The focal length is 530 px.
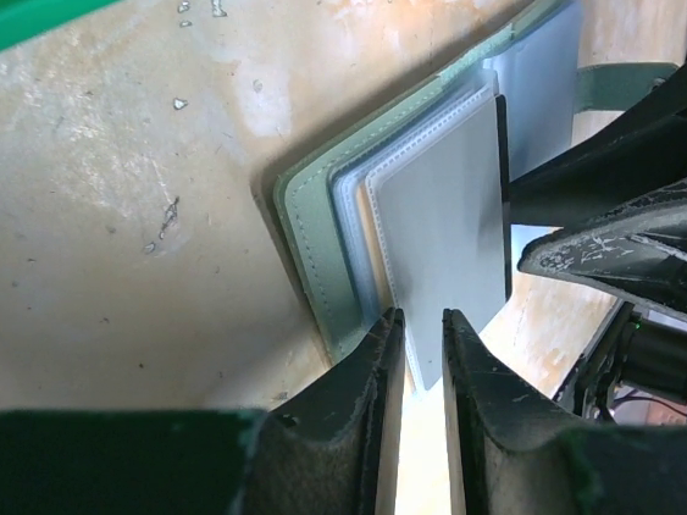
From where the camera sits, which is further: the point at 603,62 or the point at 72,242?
the point at 603,62

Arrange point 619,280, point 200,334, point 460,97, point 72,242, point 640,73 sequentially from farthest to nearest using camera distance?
1. point 640,73
2. point 619,280
3. point 460,97
4. point 200,334
5. point 72,242

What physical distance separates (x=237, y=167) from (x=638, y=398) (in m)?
0.431

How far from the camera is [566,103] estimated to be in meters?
0.211

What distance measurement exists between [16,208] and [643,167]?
6.98 inches

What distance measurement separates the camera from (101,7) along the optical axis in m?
0.085

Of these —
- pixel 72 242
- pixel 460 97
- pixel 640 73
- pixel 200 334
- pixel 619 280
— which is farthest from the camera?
pixel 640 73

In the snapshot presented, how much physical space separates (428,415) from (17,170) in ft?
0.533

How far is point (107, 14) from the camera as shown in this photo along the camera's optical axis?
85 millimetres

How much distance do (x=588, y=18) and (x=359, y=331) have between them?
184 millimetres

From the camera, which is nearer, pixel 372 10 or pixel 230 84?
pixel 230 84

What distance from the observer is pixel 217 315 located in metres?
0.116

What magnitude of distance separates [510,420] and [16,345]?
76 millimetres

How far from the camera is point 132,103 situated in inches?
3.61

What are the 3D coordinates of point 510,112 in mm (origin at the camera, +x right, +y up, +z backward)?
(58, 50, -175)

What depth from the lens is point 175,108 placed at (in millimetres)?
97

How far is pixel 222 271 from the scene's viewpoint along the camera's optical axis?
114mm

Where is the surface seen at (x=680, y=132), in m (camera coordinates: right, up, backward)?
(0.113, 0.042, -0.162)

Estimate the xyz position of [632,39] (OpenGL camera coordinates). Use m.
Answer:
(0.166, 0.126, -0.280)

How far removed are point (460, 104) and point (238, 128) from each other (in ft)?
0.226

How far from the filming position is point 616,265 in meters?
0.164

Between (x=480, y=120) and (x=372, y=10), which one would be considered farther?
(x=480, y=120)

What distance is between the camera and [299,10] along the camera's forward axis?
0.110m
